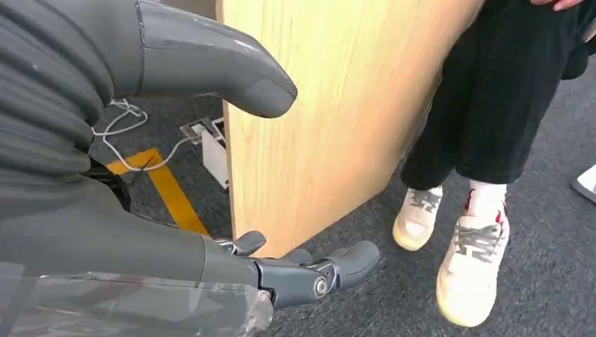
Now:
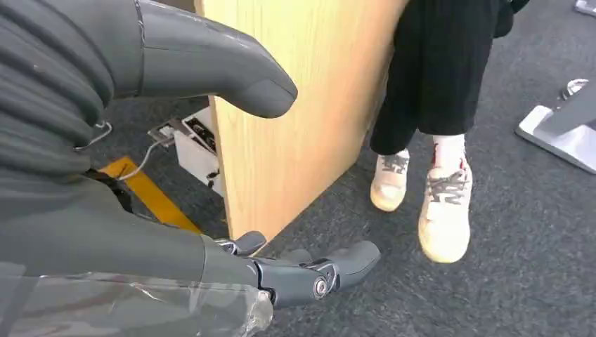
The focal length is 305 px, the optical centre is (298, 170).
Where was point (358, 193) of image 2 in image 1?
[380, 224]
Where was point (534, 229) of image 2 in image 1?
[581, 303]
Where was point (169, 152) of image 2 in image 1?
[195, 150]
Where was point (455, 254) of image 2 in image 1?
[474, 318]
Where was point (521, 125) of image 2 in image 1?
[579, 179]
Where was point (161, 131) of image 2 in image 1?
[192, 128]
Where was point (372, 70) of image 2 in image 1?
[414, 98]
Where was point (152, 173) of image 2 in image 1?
[176, 169]
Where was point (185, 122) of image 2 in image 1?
[215, 123]
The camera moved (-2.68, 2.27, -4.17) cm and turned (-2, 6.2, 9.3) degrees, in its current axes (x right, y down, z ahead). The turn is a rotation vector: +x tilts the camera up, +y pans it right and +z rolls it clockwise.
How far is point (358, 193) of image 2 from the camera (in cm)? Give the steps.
Match in image 1: (380, 224)
Lens distortion: small
Without the rotation = (380, 224) rotated by (2, -6.2, -9.3) degrees = (352, 201)
Shift in y = 201 - 193 = 8 px, too small to triangulate
Depth by eye ~ 100.7 cm
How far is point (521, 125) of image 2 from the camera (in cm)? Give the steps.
Match in image 1: (579, 179)
Lens distortion: small
Without the rotation = (579, 179) rotated by (2, -6.2, -9.3) degrees = (521, 129)
Shift in y = 129 - 125 = 4 px, too small to triangulate
Depth by eye ~ 136.9 cm
